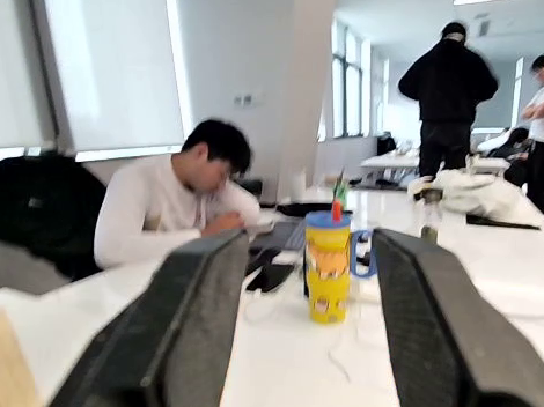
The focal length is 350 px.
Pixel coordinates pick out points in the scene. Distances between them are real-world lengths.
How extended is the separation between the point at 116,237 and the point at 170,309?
1.04 m

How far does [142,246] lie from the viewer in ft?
3.40

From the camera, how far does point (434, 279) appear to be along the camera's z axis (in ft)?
0.21

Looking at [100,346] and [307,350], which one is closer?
[100,346]

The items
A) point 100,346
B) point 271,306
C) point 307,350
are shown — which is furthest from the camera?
point 271,306

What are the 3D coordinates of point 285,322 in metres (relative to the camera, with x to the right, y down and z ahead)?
(0.026, 0.229, 0.663)

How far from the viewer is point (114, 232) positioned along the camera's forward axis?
102.3 cm

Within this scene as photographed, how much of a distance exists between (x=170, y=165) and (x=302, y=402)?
99.3 centimetres

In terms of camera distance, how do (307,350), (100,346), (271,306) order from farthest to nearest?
1. (271,306)
2. (307,350)
3. (100,346)

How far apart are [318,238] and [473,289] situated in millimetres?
547

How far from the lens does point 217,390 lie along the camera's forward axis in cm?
7.4

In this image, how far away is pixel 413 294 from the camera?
0.07 meters

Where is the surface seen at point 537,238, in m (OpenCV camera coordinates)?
(0.889, 0.117, 1.110)

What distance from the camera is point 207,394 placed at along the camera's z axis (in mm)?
70

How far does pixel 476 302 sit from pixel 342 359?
1.789 ft

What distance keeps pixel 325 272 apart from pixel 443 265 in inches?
22.19

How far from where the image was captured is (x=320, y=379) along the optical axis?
0.51 m

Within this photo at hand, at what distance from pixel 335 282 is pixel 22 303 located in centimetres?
67.9

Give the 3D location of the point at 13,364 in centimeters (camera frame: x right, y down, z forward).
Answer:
(-19.3, 12.1, 27.2)

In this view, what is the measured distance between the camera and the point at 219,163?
124.2cm

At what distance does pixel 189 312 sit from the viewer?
0.206ft
